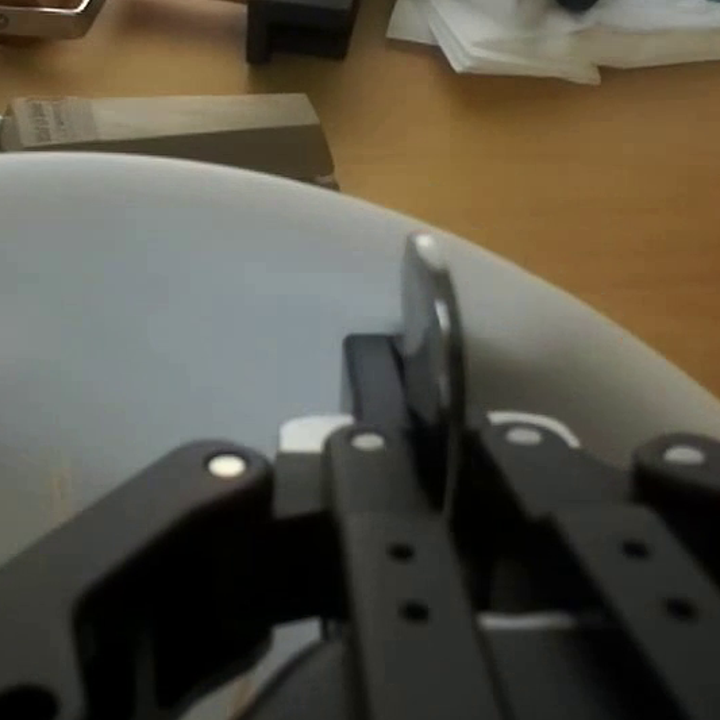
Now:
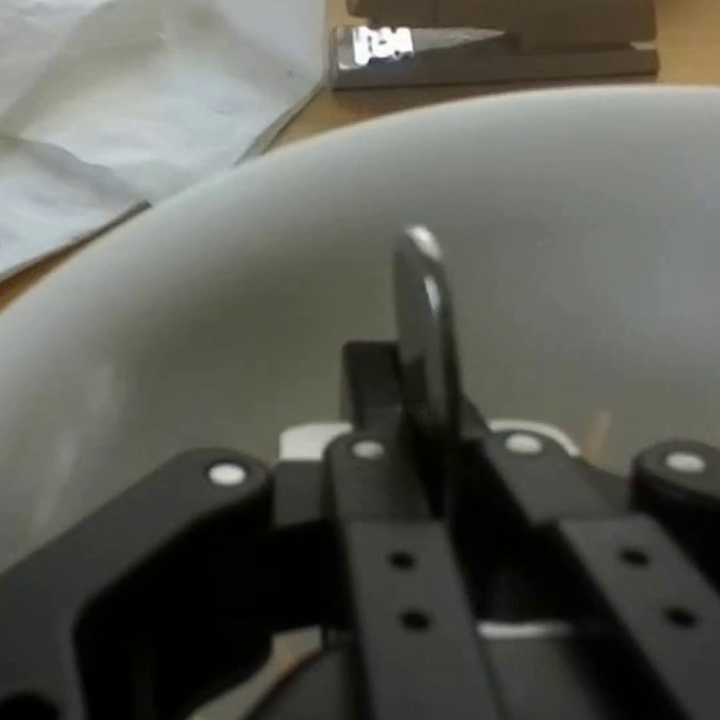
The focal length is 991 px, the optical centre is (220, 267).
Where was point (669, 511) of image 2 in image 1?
on the gripper
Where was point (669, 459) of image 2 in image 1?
on the gripper
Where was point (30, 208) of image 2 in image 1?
out of view
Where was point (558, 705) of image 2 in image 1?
on the gripper
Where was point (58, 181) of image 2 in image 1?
out of view
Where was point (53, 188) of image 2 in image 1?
out of view
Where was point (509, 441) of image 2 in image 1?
on the gripper
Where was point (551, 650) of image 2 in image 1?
on the gripper
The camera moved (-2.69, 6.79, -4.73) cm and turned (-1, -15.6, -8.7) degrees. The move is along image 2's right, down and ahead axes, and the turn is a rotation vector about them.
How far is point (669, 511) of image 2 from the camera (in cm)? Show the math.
Same point in image 1: it moves with the camera, so can't triangulate
Depth by eye ≈ 11.4 cm
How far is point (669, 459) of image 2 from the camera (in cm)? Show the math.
Same point in image 1: it moves with the camera, so can't triangulate
Depth by eye ≈ 12.0 cm
